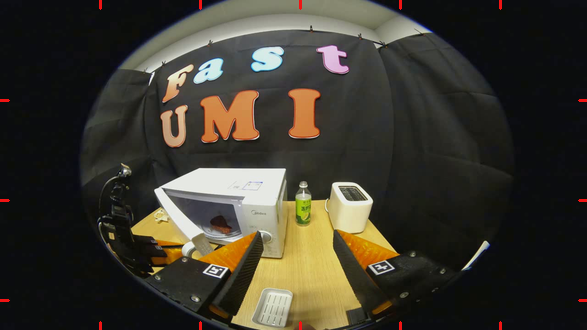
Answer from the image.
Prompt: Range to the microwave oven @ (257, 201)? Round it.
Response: 12 inches

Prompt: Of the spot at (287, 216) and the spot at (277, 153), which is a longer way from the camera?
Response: the spot at (277, 153)

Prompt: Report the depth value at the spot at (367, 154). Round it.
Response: 30 inches

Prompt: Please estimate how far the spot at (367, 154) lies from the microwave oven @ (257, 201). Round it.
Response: 27 inches

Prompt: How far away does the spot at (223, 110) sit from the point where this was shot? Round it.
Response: 27 inches

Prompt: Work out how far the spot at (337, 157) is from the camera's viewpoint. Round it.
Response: 30 inches

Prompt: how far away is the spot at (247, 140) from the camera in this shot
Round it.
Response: 29 inches

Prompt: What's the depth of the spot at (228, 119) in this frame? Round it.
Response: 28 inches

